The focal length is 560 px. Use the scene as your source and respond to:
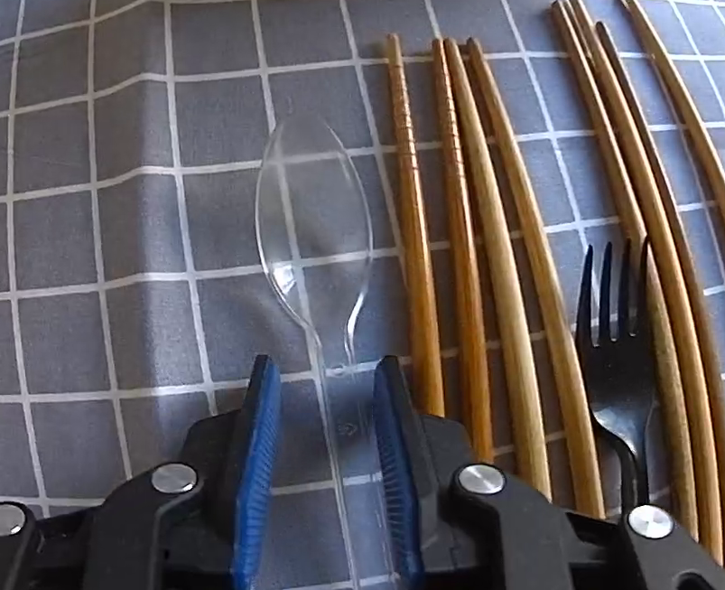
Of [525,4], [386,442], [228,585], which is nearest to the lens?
[228,585]

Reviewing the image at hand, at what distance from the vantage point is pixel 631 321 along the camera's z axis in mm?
144

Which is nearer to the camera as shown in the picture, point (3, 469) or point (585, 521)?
point (585, 521)

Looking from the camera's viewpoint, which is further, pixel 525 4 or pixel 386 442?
pixel 525 4

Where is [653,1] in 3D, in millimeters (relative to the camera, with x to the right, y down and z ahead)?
(112, -106, 167)

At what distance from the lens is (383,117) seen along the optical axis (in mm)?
145

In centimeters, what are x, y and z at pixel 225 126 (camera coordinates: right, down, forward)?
(-3.6, -4.4, 13.9)

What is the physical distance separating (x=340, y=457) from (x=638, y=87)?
14.6 cm

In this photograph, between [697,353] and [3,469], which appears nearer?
[3,469]

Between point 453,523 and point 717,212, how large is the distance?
143 mm

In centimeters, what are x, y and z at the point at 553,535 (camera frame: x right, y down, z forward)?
(2.7, 3.4, 7.1)

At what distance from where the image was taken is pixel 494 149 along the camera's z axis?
0.485ft

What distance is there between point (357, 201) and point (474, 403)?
0.192 ft

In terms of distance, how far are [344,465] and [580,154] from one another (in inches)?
4.27

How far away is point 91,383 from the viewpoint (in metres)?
0.125

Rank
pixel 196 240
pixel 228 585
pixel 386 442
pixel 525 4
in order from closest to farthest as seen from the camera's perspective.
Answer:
1. pixel 228 585
2. pixel 386 442
3. pixel 196 240
4. pixel 525 4

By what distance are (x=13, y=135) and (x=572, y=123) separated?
165mm

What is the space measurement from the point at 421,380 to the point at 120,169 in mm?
94

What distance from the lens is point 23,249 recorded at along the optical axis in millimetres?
127

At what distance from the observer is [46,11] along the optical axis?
13.7cm

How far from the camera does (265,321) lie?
0.437ft

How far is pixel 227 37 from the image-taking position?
0.143 metres

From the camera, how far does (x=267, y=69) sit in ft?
0.469
